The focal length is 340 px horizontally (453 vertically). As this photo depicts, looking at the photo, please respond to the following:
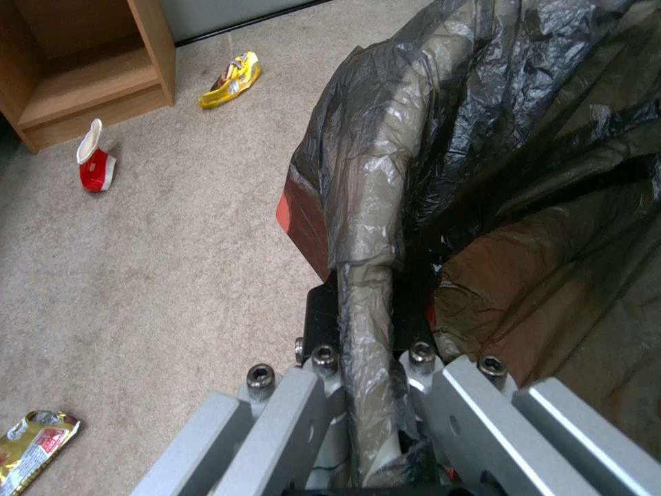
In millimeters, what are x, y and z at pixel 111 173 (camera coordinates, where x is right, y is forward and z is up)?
(-499, 767, 133)

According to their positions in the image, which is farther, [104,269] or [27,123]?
[27,123]

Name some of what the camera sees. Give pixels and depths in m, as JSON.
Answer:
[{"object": "red-and-white cup", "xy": [96, 161], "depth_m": 0.737}, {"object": "shiny wrapper", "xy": [34, 447], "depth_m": 0.469}, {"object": "yellow wrapper", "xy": [230, 80], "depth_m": 0.869}]

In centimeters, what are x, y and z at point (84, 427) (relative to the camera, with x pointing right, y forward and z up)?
(-36.3, 49.5, -19.5)

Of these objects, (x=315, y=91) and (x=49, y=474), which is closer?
(x=49, y=474)

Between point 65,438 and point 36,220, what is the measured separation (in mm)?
443

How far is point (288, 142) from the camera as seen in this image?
0.767 metres

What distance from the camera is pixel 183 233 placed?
66.2 centimetres

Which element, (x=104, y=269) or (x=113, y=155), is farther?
(x=113, y=155)

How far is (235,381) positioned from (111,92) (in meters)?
0.703

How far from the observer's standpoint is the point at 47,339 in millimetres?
576

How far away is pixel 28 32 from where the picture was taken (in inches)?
36.03

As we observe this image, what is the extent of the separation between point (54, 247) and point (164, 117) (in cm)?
34.7

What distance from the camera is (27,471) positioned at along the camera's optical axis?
46.1 centimetres

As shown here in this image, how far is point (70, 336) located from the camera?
57.4cm

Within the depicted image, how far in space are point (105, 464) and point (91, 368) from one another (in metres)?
0.130

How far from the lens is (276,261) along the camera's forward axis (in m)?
0.605

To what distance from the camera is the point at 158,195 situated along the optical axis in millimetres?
729
